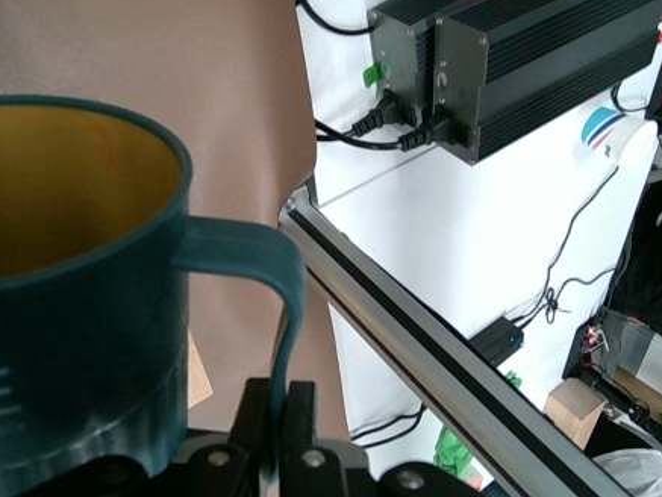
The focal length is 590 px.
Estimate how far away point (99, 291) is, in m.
0.11
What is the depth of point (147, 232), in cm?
11.5
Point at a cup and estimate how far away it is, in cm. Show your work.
Pixel: (623, 138)
Opposite edges: (583, 127), (651, 148)
Apparent size = √((651 - 583)² + (148 - 127)²) = 71 px
Real size ≈ 9.1 cm
Distance from the camera = focal length × real size / apparent size = 590 × 9.1 / 71 = 75.6 cm
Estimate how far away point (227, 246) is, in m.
0.13
